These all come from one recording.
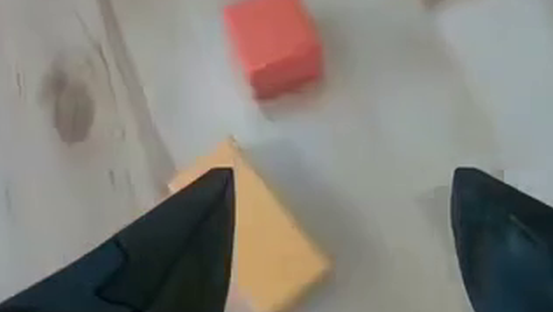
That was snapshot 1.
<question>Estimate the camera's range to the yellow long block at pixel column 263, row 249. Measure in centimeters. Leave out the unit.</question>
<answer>20.3</answer>
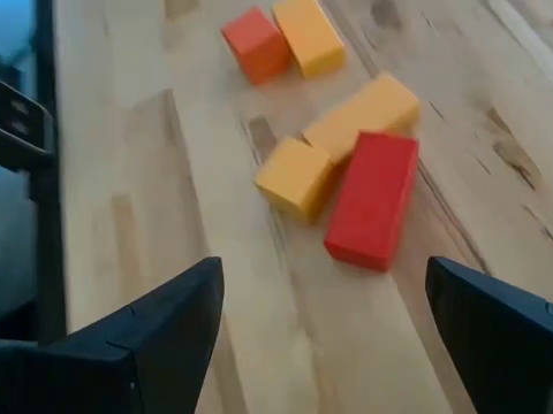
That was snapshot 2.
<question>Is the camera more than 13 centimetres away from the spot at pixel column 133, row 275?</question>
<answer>Yes.</answer>
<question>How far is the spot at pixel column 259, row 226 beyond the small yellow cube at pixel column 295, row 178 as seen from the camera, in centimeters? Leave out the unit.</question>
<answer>2.9</answer>
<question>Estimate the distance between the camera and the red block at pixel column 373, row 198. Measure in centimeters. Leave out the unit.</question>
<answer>16.8</answer>
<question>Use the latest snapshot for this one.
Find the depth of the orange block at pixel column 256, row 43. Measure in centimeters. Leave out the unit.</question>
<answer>22.5</answer>
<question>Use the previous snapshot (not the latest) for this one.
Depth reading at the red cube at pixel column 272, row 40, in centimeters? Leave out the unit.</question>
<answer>20.6</answer>
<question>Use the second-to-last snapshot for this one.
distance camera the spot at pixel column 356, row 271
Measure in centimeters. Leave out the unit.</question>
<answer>21.3</answer>
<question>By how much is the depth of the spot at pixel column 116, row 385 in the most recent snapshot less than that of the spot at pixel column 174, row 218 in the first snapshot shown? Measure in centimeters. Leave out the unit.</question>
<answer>2.7</answer>
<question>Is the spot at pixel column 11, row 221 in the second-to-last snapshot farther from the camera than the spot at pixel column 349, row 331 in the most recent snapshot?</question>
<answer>Yes.</answer>
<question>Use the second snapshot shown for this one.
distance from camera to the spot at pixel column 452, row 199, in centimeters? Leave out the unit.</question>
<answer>18.7</answer>
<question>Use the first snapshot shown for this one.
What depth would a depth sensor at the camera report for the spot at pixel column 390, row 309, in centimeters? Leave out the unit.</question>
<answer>20.9</answer>
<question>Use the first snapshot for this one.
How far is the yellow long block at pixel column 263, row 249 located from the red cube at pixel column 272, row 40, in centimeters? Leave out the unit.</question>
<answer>7.5</answer>
